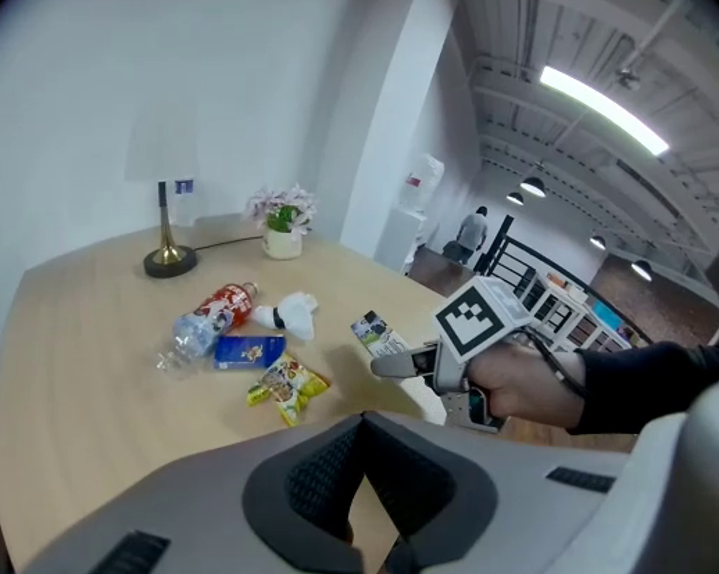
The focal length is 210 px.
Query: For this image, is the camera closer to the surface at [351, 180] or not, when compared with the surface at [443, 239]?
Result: yes
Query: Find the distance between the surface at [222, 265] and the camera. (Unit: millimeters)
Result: ~469 mm
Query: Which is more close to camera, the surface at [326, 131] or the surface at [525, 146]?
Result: the surface at [326, 131]
